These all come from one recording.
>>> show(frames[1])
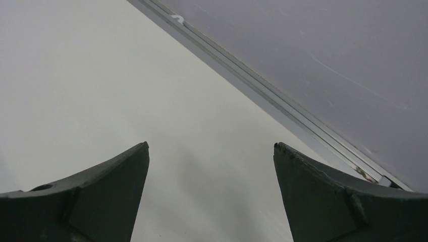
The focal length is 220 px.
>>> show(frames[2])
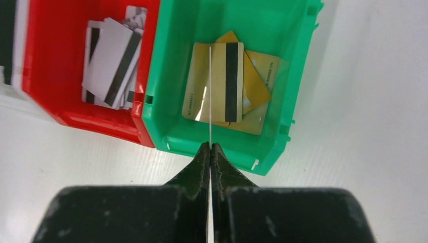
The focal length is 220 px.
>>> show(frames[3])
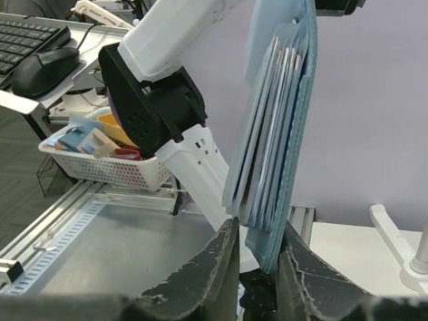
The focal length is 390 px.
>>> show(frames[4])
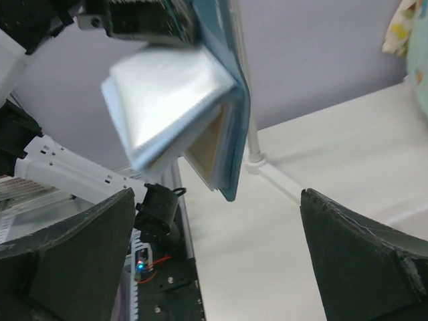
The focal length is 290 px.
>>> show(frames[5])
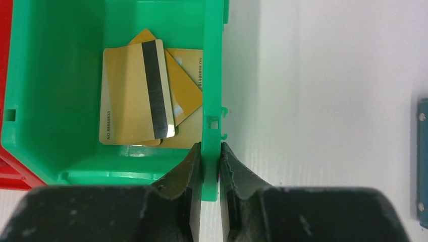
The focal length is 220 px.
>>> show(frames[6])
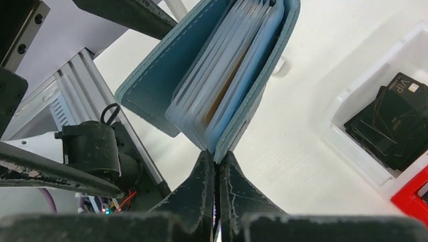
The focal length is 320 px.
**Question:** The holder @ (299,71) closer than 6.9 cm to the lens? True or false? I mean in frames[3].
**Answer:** false

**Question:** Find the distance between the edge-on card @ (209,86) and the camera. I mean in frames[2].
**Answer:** 24.3 cm

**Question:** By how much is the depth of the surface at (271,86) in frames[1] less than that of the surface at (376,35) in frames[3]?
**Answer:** 29.9 cm

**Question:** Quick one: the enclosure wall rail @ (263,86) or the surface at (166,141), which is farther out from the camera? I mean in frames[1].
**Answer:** the enclosure wall rail @ (263,86)

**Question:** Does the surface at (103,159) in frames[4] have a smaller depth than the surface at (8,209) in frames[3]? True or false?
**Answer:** true

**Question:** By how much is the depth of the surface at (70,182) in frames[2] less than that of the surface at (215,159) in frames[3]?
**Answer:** 20.2 cm

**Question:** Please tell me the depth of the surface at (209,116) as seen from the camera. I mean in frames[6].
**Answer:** 11.5 cm

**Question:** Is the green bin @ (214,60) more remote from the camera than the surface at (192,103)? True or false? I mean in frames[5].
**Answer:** false

